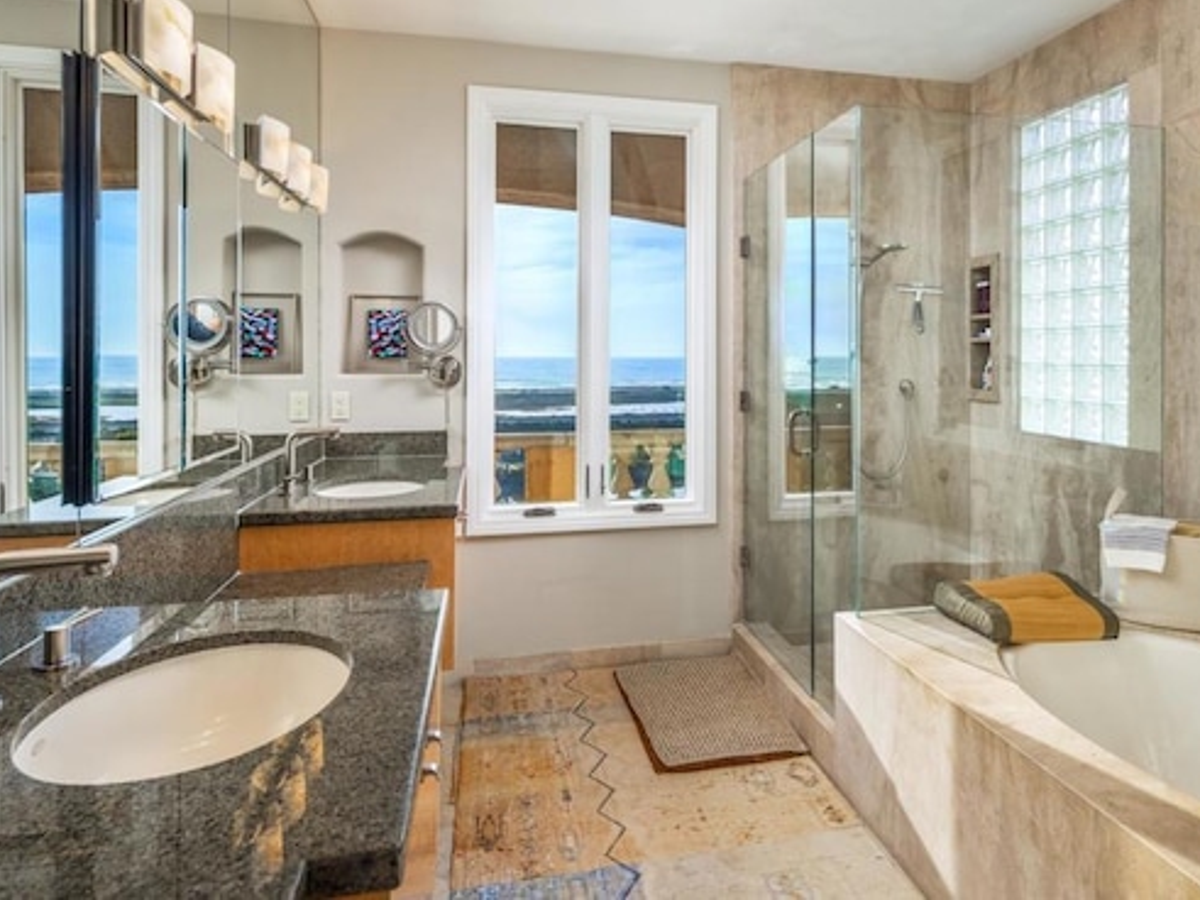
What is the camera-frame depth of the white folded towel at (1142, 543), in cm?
213.7
